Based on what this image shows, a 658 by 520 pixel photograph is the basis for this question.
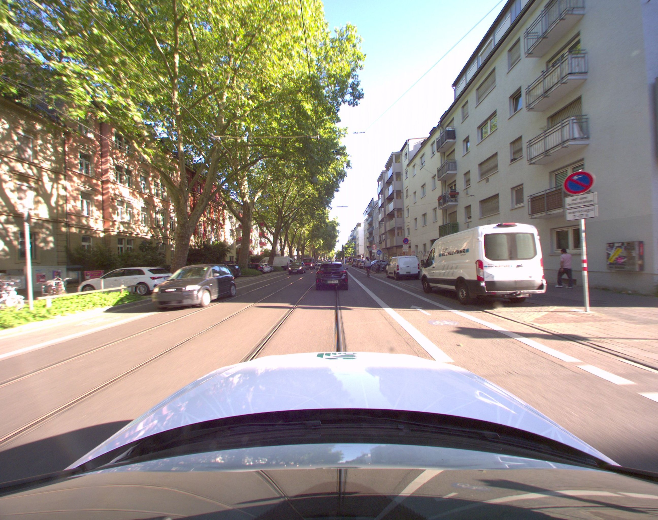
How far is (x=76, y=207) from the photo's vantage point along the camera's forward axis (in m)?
20.5

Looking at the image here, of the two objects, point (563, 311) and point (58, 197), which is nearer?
point (563, 311)

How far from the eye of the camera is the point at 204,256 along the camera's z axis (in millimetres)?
34532

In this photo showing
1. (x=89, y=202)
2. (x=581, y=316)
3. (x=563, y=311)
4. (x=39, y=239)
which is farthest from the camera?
(x=89, y=202)

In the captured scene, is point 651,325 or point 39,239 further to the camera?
point 39,239

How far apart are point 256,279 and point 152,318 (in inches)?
625

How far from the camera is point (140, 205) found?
87.1ft

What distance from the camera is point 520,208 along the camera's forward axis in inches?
554

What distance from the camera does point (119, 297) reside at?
390 inches

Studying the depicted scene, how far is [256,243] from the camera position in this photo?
68023mm

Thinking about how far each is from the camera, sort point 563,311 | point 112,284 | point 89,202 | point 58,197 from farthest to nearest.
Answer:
point 89,202
point 58,197
point 112,284
point 563,311

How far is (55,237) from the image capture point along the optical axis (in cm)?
1888

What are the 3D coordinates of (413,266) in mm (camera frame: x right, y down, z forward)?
(5858, 558, 18053)

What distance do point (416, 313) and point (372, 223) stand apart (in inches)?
2729

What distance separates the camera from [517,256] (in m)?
7.57

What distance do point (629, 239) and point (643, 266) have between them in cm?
104

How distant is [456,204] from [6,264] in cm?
3272

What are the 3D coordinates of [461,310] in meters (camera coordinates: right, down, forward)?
(3.78, 1.51, 7.30)

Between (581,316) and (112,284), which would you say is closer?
(581,316)

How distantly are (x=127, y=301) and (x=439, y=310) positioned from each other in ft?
39.1

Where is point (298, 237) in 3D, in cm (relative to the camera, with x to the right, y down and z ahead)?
(-1072, -617, 7450)

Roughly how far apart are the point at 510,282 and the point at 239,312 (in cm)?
821

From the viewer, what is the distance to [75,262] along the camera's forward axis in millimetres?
19996
